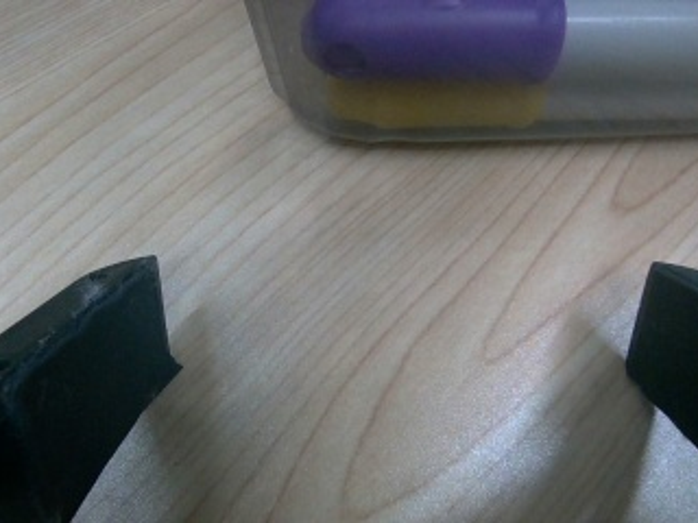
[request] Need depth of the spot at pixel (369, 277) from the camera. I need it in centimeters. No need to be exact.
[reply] Around 11cm.
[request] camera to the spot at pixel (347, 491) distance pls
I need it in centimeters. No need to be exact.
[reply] Estimated at 9cm.
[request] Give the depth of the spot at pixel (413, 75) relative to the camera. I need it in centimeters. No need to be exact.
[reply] I'd say 9cm.
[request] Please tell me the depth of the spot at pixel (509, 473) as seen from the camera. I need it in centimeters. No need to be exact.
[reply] About 9cm.
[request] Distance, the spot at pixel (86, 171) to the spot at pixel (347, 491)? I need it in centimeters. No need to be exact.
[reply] Just about 10cm.
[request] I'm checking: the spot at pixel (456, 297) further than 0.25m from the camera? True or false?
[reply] False
